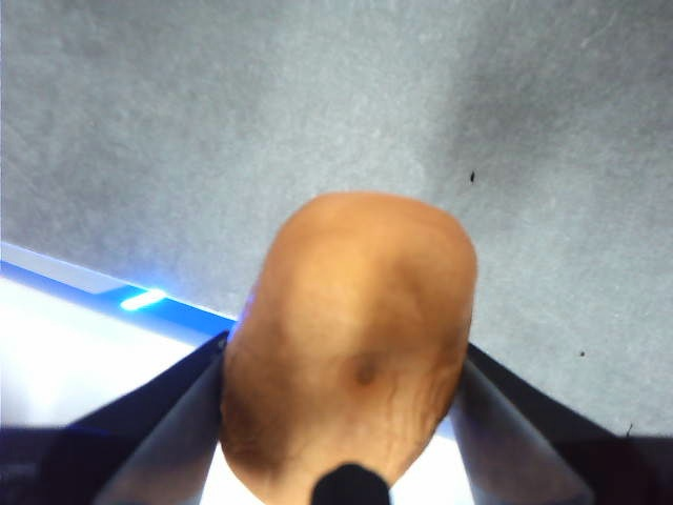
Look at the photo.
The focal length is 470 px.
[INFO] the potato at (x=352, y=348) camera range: 90 millimetres
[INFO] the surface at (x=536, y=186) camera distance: 275 millimetres
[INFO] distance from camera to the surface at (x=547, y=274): 285 millimetres
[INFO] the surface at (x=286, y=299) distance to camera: 94 millimetres
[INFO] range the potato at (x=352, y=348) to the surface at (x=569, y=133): 233 millimetres
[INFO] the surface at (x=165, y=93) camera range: 287 millimetres
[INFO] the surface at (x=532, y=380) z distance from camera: 300 millimetres
